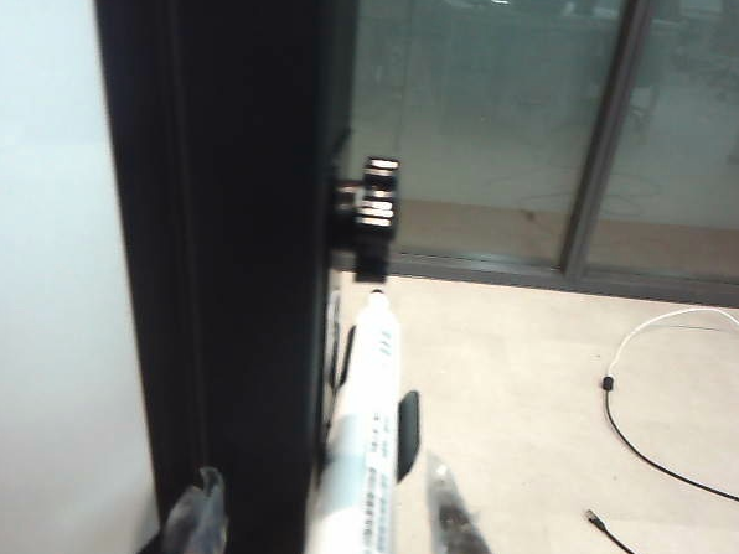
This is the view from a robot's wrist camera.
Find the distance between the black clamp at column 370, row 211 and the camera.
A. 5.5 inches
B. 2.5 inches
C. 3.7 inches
C
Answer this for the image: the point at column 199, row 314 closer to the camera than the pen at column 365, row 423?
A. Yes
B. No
A
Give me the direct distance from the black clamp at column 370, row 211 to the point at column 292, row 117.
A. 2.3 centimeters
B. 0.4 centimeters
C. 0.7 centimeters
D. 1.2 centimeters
A
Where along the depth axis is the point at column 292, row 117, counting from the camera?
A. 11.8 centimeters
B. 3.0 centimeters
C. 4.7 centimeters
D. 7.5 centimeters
D
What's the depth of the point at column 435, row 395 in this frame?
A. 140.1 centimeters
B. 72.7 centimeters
A
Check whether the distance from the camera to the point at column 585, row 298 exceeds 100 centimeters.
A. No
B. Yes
B
